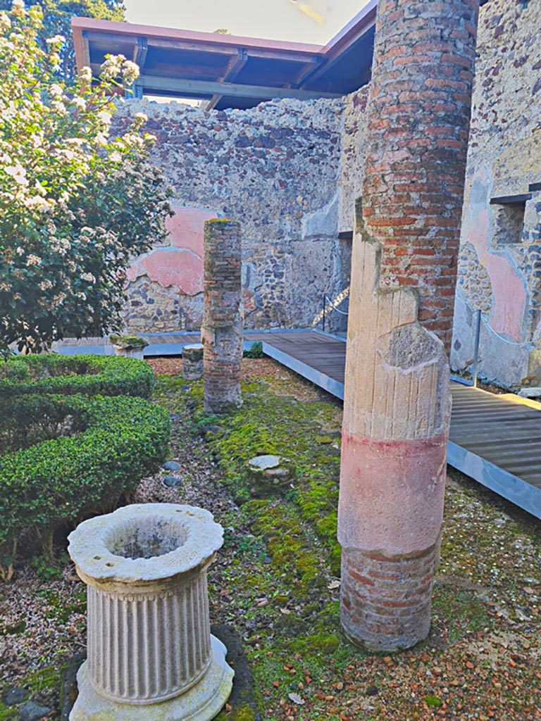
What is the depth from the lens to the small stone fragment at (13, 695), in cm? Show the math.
Edge pixels: (1, 696), (28, 696)
Physical span across the view ≈ 13.7 cm
Apparent span = 28 - 1 = 27 px
Focal length ≈ 560 px
Distance from the camera = focal length * physical span / apparent span = 560 * 13.7 / 27 = 284.1 cm
